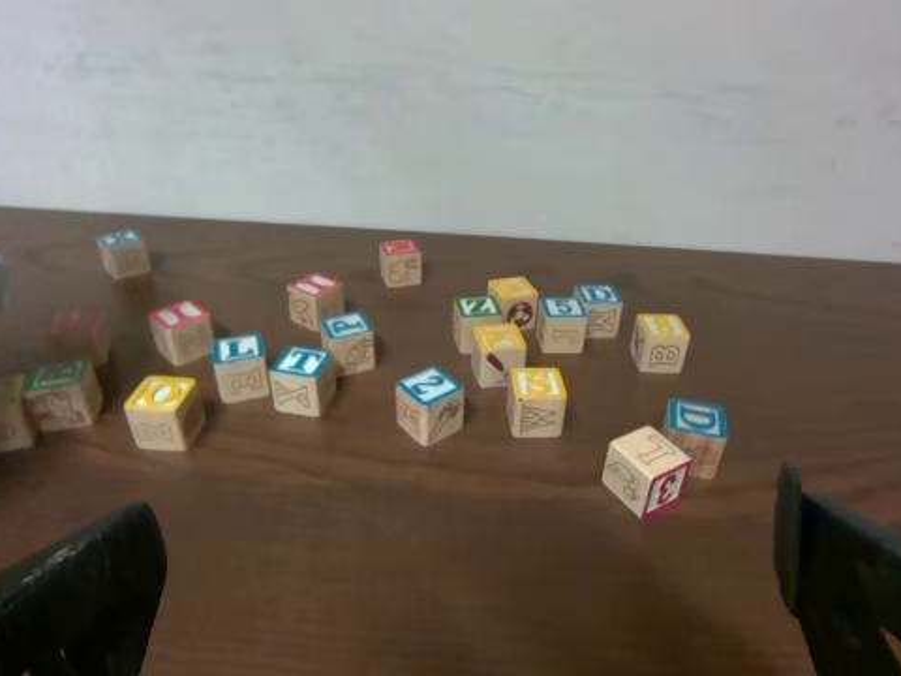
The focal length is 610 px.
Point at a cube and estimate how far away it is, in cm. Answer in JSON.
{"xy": [164, 406], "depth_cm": 32.5}
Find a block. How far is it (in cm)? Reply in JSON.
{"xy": [644, 477], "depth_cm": 29.4}
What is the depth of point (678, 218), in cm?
59.0
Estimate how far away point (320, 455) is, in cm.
34.0
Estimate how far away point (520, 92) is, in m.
0.54
